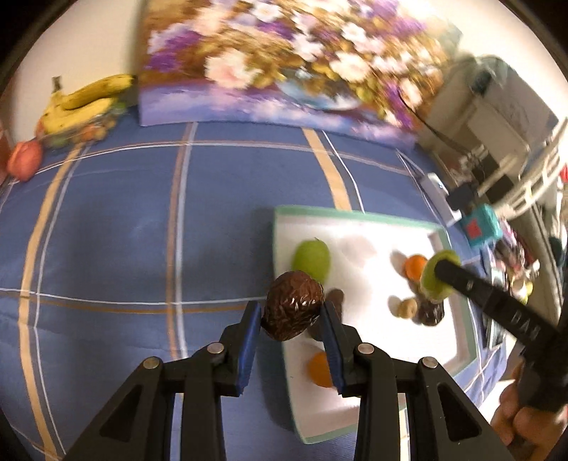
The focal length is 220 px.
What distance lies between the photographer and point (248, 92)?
0.281m

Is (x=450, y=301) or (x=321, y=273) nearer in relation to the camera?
(x=321, y=273)

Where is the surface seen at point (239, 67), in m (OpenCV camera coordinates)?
(-0.072, -0.280, 0.241)

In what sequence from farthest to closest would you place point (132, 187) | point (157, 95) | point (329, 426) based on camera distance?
point (157, 95) → point (132, 187) → point (329, 426)

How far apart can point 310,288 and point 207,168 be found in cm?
21.7

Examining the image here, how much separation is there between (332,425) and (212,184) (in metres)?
0.297

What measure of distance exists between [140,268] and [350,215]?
241 millimetres

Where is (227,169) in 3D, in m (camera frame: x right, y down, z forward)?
(-0.077, -0.103, 0.261)

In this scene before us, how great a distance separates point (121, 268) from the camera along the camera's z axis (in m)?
0.174

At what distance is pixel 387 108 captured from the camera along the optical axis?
0.343 metres

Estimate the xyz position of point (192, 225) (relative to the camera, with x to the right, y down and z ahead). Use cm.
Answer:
(-10.0, -2.6, 21.6)

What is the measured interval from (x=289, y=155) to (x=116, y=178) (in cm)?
25.1

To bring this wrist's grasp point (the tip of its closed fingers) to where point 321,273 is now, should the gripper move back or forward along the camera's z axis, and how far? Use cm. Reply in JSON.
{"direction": "forward", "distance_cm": 6.7}

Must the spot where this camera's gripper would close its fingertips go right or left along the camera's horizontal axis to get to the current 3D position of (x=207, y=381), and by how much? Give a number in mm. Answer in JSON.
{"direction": "left", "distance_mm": 25}

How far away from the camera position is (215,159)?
26.4 centimetres

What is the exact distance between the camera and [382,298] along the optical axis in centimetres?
23.8

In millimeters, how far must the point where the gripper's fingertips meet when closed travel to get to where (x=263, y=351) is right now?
80

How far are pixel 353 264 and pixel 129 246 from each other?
9.91 inches

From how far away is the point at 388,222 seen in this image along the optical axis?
27.3 centimetres

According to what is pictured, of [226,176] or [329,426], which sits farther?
[226,176]

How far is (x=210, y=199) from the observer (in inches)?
9.22

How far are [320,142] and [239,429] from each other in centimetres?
41.5

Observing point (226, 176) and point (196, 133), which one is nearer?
point (226, 176)

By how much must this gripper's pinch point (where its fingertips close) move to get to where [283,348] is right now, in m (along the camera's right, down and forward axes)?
(-0.003, 0.045, 0.033)

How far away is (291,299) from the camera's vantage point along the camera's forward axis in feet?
0.371

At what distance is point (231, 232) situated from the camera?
0.738 feet

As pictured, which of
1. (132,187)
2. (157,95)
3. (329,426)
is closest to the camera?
(329,426)
